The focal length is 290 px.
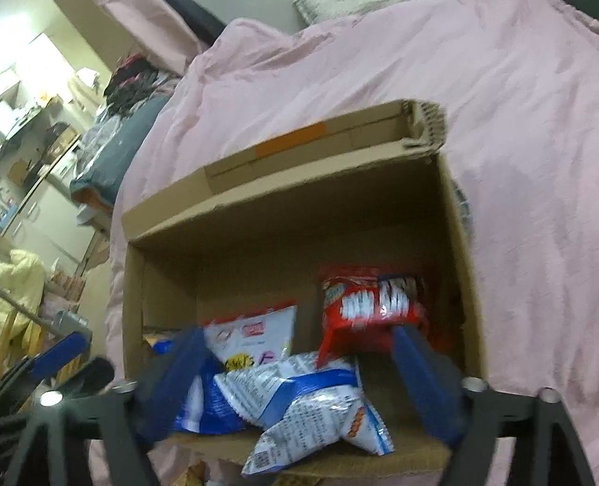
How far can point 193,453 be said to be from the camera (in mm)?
234

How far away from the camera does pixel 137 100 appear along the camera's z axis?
2.415ft

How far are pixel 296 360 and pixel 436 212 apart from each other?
0.528 feet

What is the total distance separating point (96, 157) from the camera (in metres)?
0.485

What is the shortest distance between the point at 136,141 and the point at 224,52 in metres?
0.419

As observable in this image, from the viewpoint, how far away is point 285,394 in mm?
159

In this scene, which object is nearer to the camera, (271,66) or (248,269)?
(248,269)

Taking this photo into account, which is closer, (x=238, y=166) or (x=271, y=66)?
(x=238, y=166)

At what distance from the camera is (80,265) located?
6.549 ft

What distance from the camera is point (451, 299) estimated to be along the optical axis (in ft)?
0.667

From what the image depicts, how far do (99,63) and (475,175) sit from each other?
11.447 feet

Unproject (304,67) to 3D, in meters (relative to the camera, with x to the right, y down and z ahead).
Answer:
(0.015, -0.503, 0.718)

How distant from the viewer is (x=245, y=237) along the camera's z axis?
0.841 ft

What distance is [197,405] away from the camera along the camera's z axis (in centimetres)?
19.9

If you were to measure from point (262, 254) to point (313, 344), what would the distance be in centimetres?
10.6

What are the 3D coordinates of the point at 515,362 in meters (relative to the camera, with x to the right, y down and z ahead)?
(0.172, 0.093, 0.167)

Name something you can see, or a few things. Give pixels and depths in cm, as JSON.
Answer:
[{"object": "open cardboard box", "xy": [292, 229], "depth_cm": 24.7}, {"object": "red snack bag", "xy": [366, 304], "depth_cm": 17.9}]

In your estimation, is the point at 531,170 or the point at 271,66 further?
the point at 271,66
